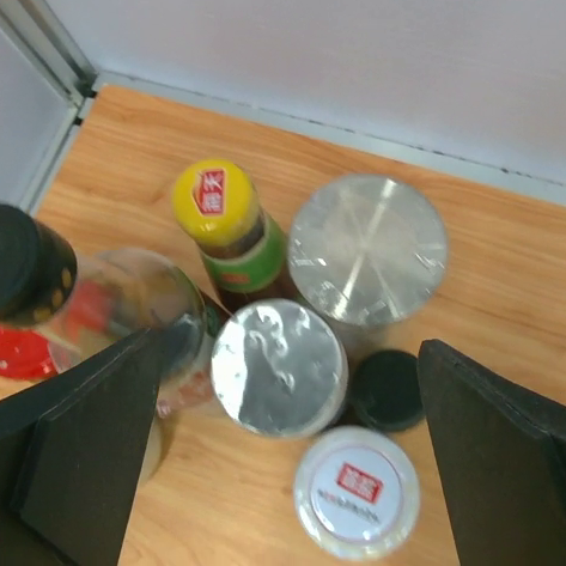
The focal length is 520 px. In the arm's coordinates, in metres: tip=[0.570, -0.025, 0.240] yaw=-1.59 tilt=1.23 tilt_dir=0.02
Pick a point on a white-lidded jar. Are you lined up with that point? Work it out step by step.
White-lidded jar: at (357, 479)
Spot straight below the gripper: (307, 385)
Offset right in the image: about 0.020 m
Offset up in the image: about -0.036 m
Image right, in the arm's axes = (cos(yaw), sin(yaw)) = (cos(-1.59), sin(-1.59)) = (-0.019, -1.000)
Image up, in the arm's axes = (-sin(yaw), cos(yaw)) = (1.000, -0.019)
Move = offset right * image right + offset up * image up = 0.020 * (-0.019, -1.000) + (-0.036) * (1.000, -0.019) = (-0.036, -0.019) m
Goal = tip + move = (0.570, -0.025) + (-0.036, -0.019) = (0.534, -0.044) m
Distance to move = sqrt((-0.036)^2 + (-0.019)^2) = 0.041 m
Lined up (within 0.02 m)? 0.041 >= 0.02, so no
